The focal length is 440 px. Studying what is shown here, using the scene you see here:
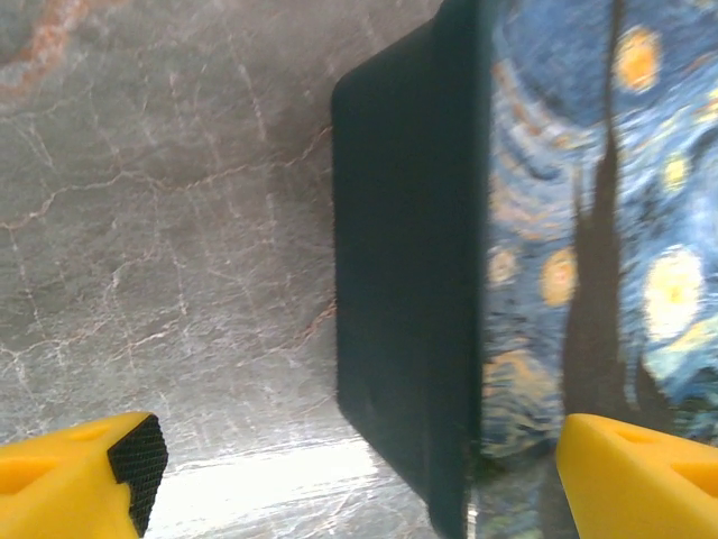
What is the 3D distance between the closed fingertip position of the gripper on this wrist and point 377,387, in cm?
3.0

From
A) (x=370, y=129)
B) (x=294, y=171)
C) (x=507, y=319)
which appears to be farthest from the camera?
(x=294, y=171)

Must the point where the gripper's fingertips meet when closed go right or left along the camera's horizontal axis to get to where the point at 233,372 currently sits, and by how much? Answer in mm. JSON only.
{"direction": "left", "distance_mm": 39}

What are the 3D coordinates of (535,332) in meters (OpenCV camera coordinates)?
(0.036, 0.012, 0.086)

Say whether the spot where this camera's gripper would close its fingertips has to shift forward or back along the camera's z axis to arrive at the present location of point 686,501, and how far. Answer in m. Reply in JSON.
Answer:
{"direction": "back", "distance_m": 0.034}

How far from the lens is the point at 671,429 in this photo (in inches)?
4.40

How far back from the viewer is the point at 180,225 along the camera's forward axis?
126 mm

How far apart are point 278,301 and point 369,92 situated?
0.07 m

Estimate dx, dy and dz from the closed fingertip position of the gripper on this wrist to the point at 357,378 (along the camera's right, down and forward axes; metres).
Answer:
(0.000, -0.001, 0.044)

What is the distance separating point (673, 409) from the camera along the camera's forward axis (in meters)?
0.11

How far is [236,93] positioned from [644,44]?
0.10 metres

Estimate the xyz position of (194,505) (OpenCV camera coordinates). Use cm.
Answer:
(-5.1, 7.5, 14.0)

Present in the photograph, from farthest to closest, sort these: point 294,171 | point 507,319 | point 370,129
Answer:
point 294,171
point 370,129
point 507,319

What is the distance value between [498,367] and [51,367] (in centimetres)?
11.4

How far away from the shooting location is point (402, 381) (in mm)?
108

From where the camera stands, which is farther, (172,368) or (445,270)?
(172,368)

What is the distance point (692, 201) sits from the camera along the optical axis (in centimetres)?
10.1

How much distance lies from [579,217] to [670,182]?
0.03m

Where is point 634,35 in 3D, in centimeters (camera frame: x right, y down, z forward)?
(5.5, -4.6, 8.6)

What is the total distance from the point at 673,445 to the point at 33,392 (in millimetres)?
146

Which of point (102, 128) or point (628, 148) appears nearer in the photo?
point (628, 148)

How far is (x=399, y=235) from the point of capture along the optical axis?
10.5 cm

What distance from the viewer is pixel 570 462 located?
0.09 metres

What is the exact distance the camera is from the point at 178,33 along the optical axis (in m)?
0.12

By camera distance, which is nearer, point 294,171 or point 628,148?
point 628,148

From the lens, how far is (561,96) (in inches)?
3.15

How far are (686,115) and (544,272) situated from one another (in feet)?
0.17
